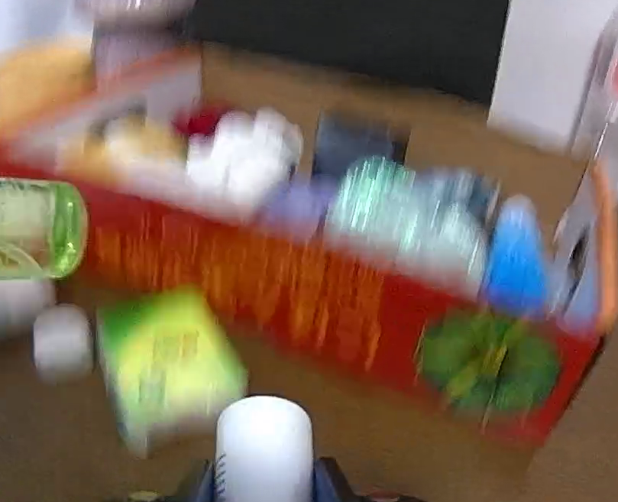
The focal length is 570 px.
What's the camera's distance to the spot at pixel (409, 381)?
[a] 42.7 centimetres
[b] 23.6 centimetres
b
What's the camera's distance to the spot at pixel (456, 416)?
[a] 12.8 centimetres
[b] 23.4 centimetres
b
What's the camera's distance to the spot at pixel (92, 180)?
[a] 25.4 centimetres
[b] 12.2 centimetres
a
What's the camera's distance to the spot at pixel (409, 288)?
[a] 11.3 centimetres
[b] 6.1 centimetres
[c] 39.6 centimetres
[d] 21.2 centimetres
d
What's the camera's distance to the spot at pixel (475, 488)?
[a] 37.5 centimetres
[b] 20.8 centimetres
b
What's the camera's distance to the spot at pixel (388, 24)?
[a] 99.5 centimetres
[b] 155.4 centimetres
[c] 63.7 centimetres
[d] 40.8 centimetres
d
